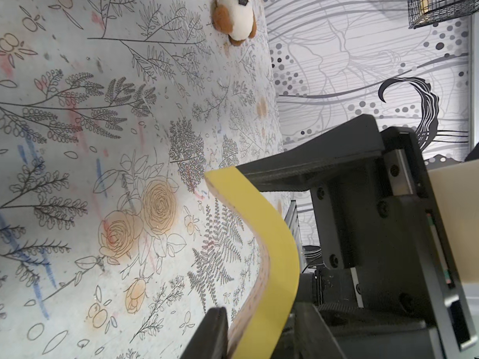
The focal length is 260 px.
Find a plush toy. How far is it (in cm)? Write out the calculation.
Position in the image: (233, 18)
Opposite edges: (216, 4), (250, 0)
Span in the image = sqrt((250 - 216)**2 + (4 - 0)**2) = 34 px
Physical span ~ 4.4 cm
Distance = focal length * physical span / span in the image = 260 * 4.4 / 34 = 33.6 cm
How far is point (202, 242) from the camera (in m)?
0.254
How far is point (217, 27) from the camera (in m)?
0.328
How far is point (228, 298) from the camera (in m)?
0.293
